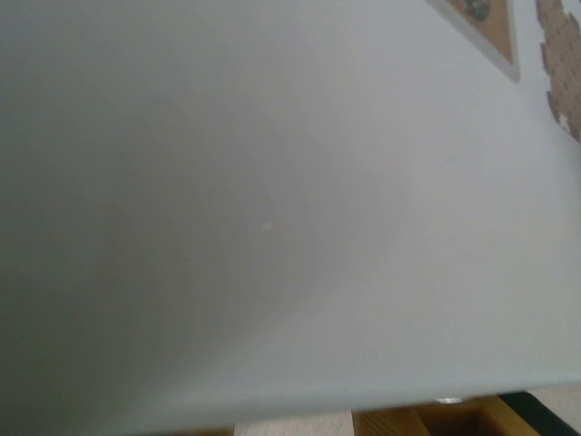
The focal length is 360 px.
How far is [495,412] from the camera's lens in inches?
2.14

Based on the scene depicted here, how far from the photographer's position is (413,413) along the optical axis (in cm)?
5.8

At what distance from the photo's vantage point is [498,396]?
61 millimetres

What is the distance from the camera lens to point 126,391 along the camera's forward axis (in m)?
0.040

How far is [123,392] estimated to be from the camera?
0.040m

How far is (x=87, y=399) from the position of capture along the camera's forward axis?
0.039 meters
